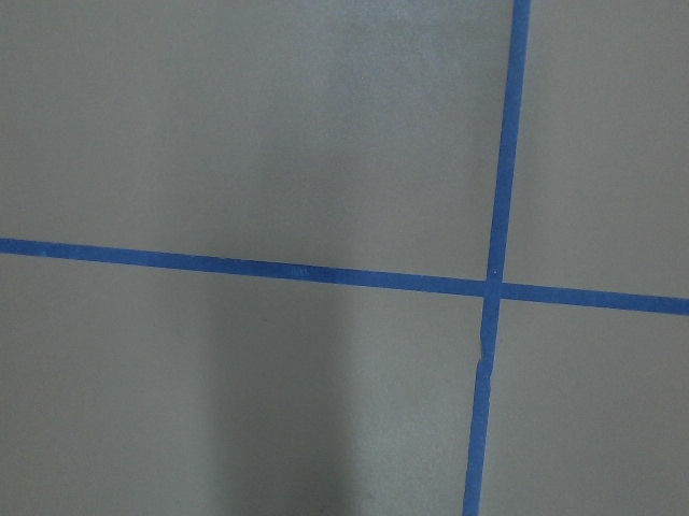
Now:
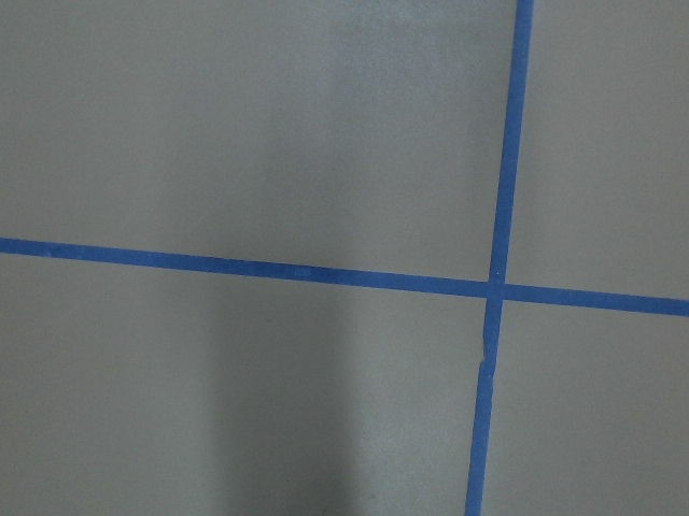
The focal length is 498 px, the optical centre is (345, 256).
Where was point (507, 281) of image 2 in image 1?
[505, 280]
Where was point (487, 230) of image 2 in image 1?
[484, 229]
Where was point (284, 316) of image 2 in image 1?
[281, 316]
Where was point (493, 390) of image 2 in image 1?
[491, 390]
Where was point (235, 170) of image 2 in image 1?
[231, 169]
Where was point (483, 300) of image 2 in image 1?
[481, 299]
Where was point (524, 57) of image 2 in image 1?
[522, 55]
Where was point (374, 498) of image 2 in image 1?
[371, 498]
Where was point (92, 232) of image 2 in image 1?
[87, 232]
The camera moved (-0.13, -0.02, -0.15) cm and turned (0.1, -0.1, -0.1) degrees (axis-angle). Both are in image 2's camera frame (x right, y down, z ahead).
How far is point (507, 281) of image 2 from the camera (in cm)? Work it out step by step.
Match in image 1: (505, 280)
Lens distortion: small
Without the rotation = (505, 280) rotated by (-0.1, 0.1, 0.1) degrees = (506, 281)
Parallax in x = 506 - 507 = -1 px, too small to triangulate
Depth by eye ≈ 30.6 cm
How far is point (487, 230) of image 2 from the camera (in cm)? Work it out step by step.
Match in image 1: (484, 229)
Lens distortion: small
Without the rotation = (484, 229) rotated by (-0.1, 0.1, 0.1) degrees = (485, 230)
Parallax in x = 485 - 487 = -2 px, too small to triangulate
Depth by eye ≈ 30.6 cm
